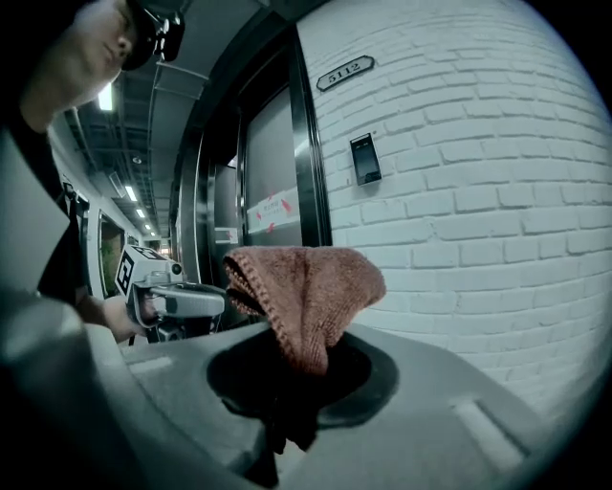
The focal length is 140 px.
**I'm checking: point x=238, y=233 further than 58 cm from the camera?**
yes

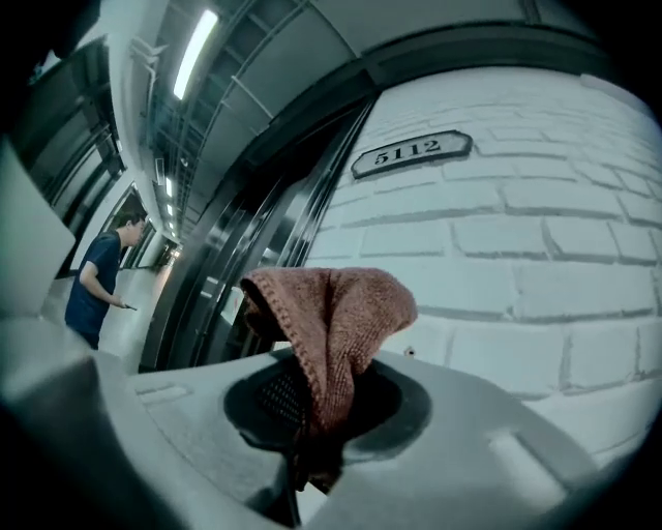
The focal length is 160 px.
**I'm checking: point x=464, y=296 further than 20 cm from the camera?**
no

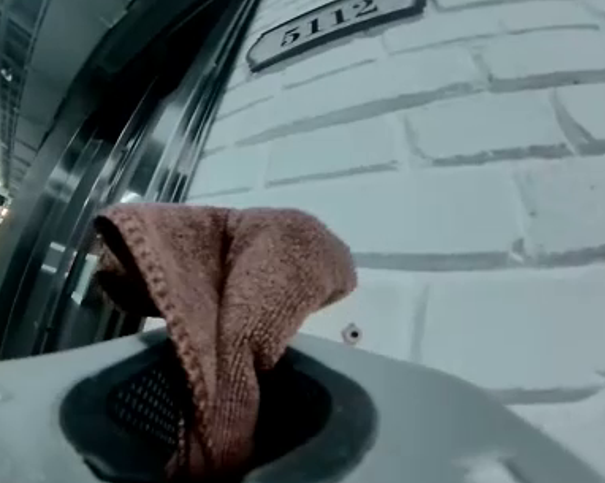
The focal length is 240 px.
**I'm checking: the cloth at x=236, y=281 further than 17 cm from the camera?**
no

